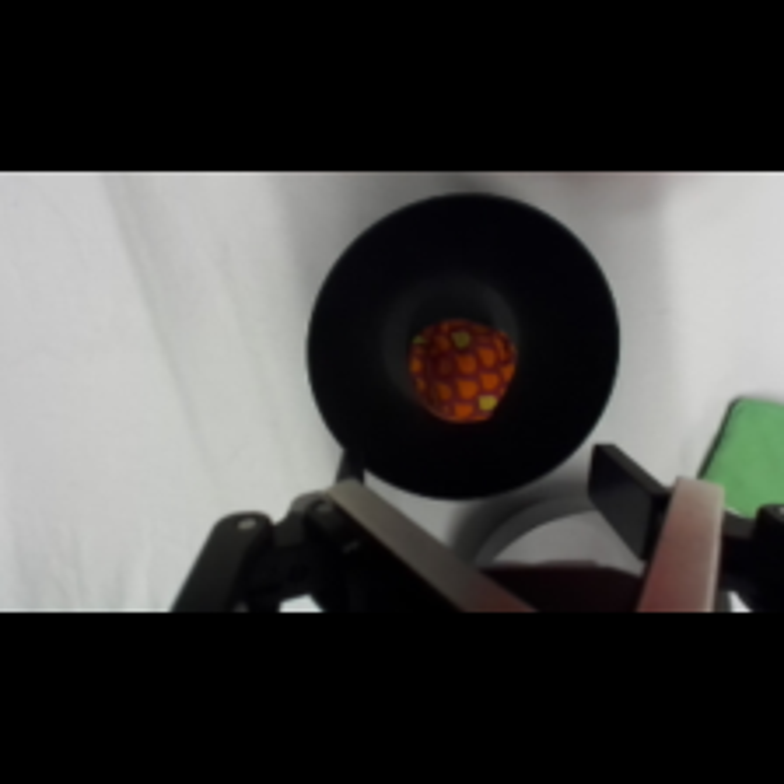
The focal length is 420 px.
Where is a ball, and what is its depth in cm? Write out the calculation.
Location: (463, 369)
Edge pixels: (411, 371), (512, 371)
Size in pixels = 512 - 411 = 101 px
Real size ≈ 6.9 cm
Depth = focal length * real size / size in pixels = 420 * 6.9 / 101 = 28.7 cm
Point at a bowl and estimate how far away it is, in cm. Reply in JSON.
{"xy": [351, 358], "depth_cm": 27.9}
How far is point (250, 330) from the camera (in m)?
0.300
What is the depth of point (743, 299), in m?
0.285
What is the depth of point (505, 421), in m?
0.294
